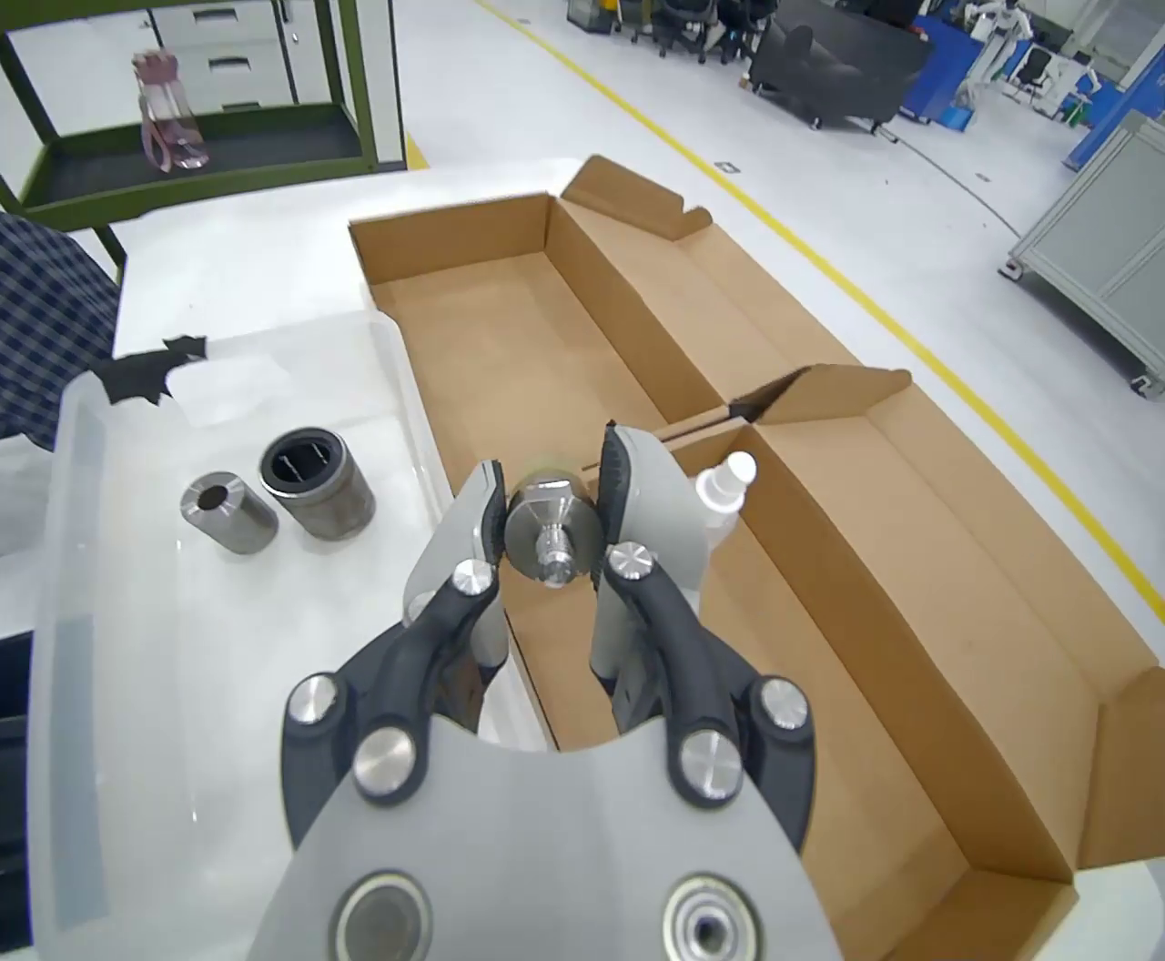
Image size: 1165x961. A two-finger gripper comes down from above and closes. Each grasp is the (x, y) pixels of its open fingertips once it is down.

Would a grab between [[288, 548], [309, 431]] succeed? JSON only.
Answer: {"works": true}

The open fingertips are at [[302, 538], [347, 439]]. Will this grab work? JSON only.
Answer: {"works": true}

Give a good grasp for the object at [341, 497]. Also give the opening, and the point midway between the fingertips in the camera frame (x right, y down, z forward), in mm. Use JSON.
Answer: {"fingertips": [[265, 515], [369, 455]], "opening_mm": 72, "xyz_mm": [-167, 15, 286]}

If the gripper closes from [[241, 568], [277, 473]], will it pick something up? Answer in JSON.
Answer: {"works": false, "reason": "blocked"}

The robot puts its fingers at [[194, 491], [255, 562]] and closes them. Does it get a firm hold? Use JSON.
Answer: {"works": true}

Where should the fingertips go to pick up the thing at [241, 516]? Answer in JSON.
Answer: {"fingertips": [[219, 571], [247, 470]]}

